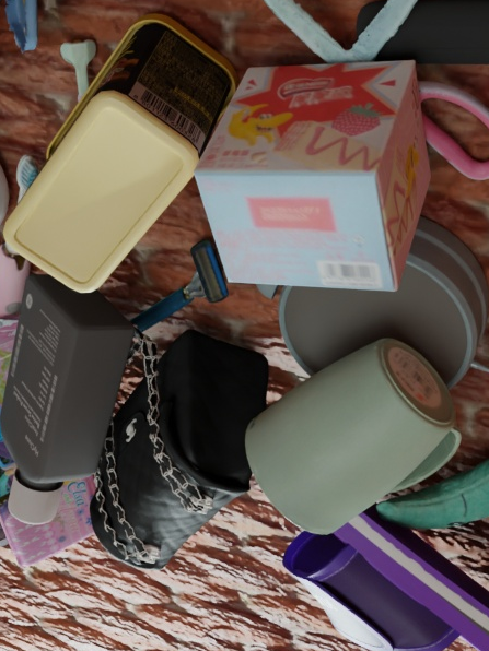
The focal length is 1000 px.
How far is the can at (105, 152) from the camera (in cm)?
57.5
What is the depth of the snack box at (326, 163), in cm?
51.8
